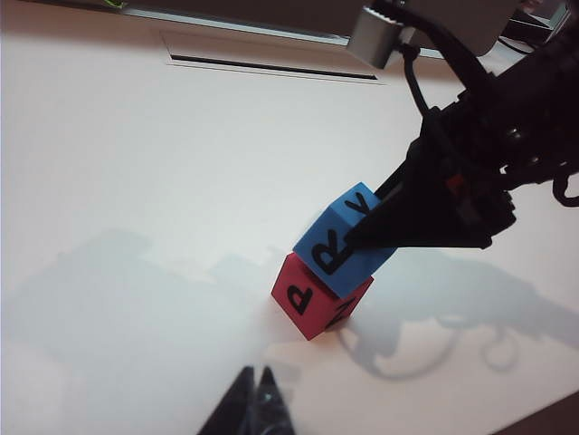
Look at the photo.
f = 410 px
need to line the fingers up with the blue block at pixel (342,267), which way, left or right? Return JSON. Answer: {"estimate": "right"}
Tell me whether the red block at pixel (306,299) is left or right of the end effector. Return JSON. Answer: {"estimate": "right"}
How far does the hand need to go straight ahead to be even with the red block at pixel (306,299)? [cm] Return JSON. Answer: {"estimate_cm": 18.2}
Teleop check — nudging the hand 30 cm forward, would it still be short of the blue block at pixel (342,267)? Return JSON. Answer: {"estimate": false}
